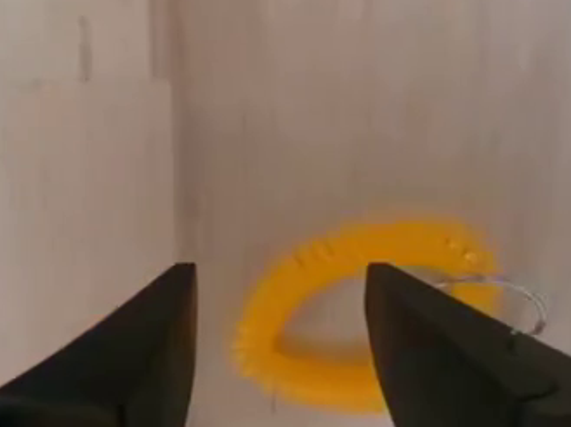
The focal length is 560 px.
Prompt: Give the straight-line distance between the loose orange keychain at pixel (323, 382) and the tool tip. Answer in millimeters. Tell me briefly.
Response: The distance from the fingertips to the loose orange keychain at pixel (323, 382) is 50 mm.

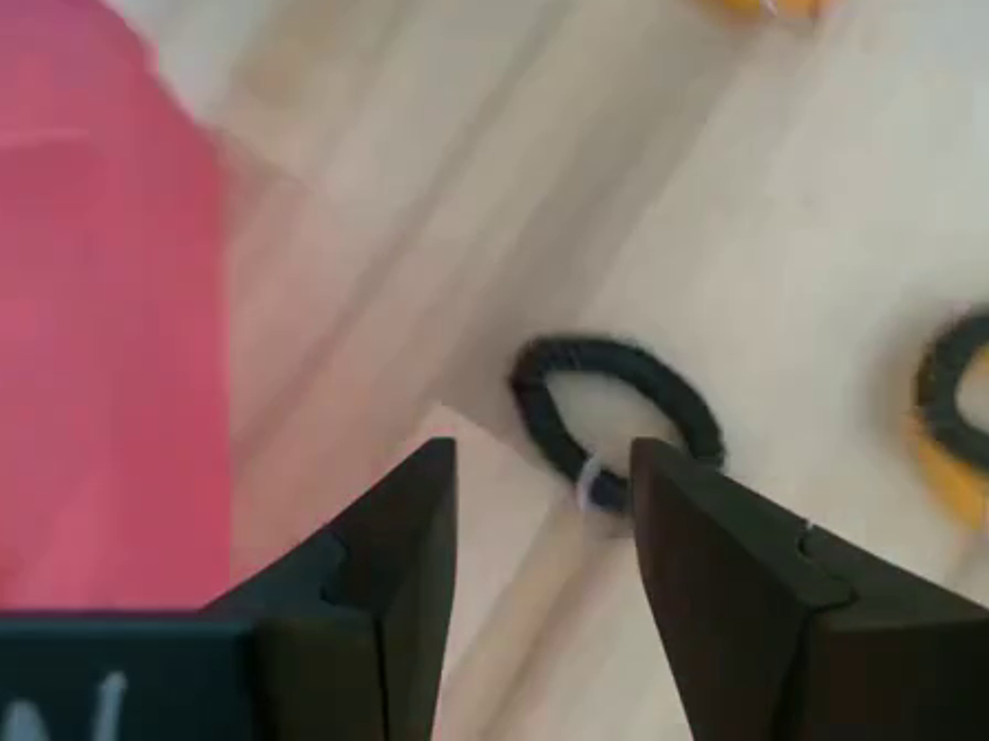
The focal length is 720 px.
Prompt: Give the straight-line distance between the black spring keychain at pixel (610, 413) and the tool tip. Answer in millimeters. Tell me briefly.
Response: The distance from the fingertips to the black spring keychain at pixel (610, 413) is 89 mm.

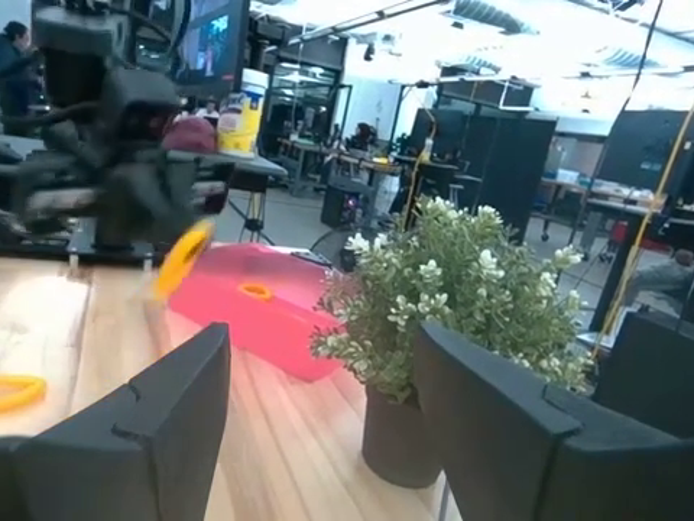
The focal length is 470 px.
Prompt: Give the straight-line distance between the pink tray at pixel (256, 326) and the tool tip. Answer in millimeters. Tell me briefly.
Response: The distance from the fingertips to the pink tray at pixel (256, 326) is 419 mm.

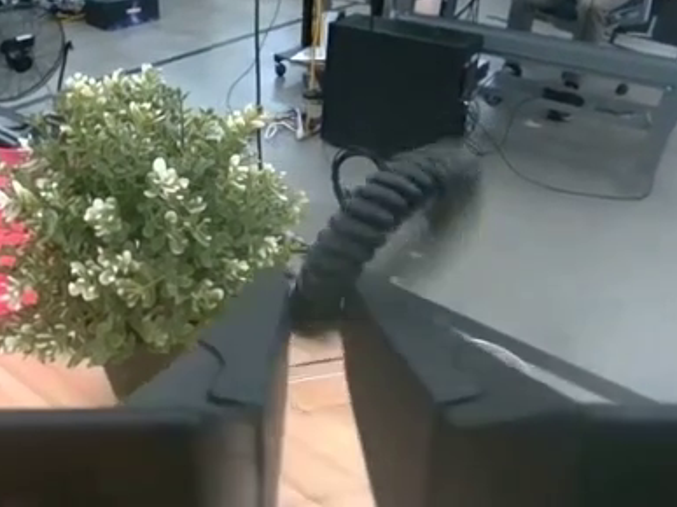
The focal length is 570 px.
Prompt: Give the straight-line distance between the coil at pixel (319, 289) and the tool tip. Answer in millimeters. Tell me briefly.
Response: The distance from the fingertips to the coil at pixel (319, 289) is 11 mm.

